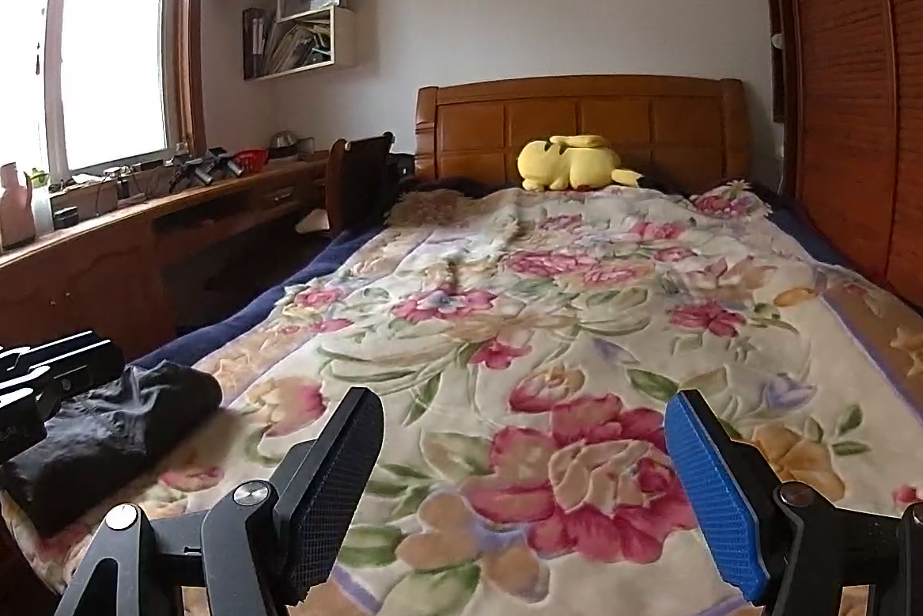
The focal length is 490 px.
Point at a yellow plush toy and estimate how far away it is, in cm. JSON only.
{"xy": [569, 161], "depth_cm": 171.8}
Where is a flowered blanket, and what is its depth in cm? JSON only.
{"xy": [525, 594], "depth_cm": 27.2}
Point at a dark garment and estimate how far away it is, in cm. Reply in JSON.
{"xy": [130, 422], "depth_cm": 38.3}
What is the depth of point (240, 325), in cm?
78.8
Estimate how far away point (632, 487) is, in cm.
37.7
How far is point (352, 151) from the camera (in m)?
1.38
